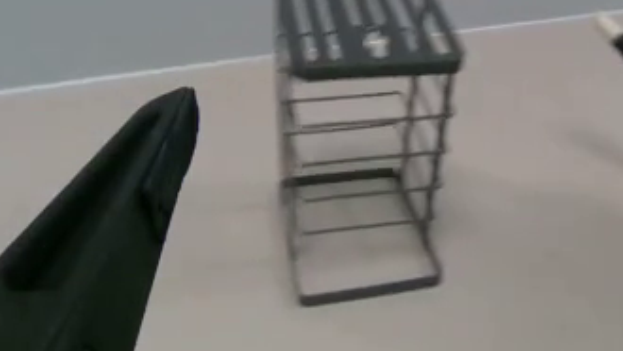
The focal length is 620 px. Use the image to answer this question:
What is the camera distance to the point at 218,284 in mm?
511

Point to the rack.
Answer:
(363, 134)

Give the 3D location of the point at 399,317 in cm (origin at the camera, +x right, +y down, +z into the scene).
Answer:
(6.8, 10.8, 47.3)

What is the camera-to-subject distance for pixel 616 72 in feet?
2.714

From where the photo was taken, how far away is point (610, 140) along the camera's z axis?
68.0 centimetres

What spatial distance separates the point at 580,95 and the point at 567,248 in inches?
12.43

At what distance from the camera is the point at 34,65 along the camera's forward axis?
76.6 cm

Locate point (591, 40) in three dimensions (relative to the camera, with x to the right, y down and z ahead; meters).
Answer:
(0.434, -0.208, 0.906)

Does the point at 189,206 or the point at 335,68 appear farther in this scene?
the point at 189,206

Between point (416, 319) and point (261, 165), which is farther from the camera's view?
point (261, 165)

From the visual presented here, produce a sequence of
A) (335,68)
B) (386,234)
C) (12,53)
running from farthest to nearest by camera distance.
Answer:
(12,53) → (386,234) → (335,68)

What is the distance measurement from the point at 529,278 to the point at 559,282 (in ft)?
0.083

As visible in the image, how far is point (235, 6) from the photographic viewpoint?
80.7 cm

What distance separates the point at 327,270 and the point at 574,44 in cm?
61.2

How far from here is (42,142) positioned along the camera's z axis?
688mm

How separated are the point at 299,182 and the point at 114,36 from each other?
33.2 cm

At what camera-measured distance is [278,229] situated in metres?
0.563

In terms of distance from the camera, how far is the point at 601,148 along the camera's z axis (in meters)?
0.664
